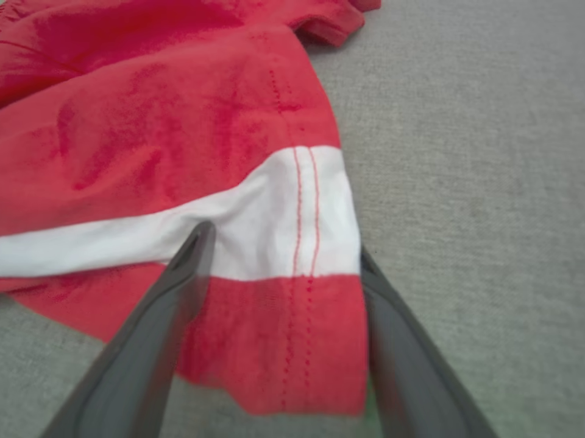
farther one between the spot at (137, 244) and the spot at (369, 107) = spot at (369, 107)
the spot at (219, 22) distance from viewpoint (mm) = 176
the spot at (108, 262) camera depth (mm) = 95
